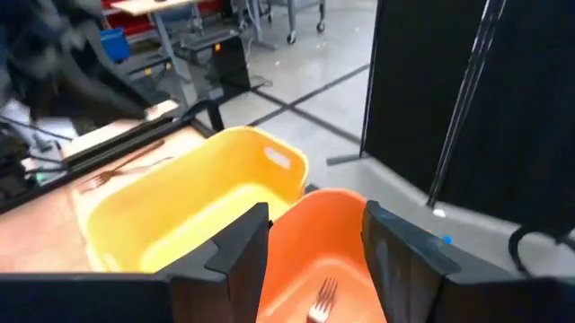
Point to a fork. (323, 301)
